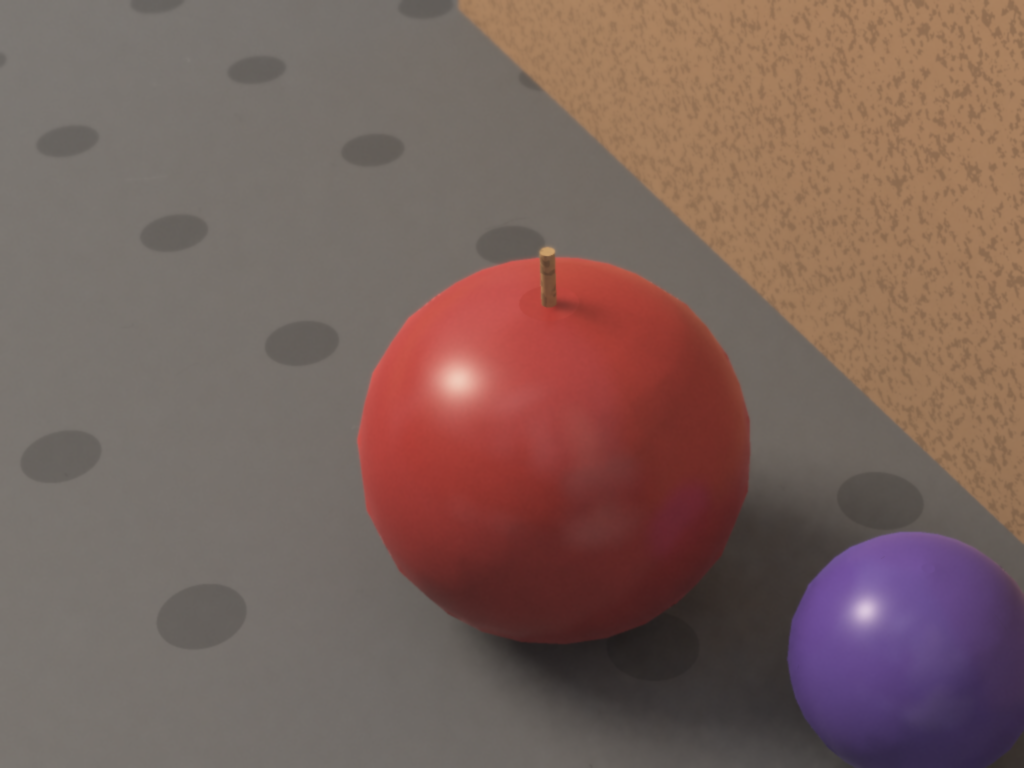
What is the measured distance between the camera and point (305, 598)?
1.023 ft

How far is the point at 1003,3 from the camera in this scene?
0.895 ft

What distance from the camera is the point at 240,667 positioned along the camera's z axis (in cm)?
29.9

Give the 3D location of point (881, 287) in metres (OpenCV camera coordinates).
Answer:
(0.073, -0.019, 0.333)

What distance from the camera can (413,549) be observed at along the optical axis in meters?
0.275

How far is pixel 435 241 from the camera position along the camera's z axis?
403 millimetres

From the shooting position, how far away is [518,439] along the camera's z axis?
261mm

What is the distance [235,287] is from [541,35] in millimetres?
116

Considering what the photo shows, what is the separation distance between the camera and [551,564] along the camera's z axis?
0.264 m

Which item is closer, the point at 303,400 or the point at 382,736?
the point at 382,736

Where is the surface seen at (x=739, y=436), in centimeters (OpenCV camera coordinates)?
(3.8, 0.9, 27.9)

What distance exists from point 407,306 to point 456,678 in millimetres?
113

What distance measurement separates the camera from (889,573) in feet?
0.841

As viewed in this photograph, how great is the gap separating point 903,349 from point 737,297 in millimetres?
56

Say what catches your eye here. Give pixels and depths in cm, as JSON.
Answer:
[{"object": "ball", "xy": [911, 654], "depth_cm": 24.9}]

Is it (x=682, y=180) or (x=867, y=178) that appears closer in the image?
(x=867, y=178)

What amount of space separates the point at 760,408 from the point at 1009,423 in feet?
0.189

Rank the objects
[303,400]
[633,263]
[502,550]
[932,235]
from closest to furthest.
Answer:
[502,550] < [932,235] < [303,400] < [633,263]
